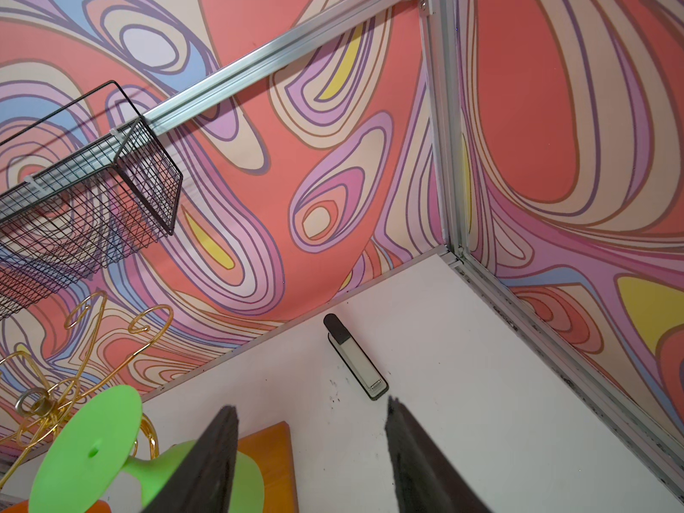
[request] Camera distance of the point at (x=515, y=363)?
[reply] Approximately 0.461 m
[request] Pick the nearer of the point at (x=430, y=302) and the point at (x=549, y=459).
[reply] The point at (x=549, y=459)
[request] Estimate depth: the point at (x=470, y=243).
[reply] Approximately 0.662 m
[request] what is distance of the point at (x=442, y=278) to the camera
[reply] Approximately 0.605 m
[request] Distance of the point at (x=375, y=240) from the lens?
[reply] Approximately 0.632 m
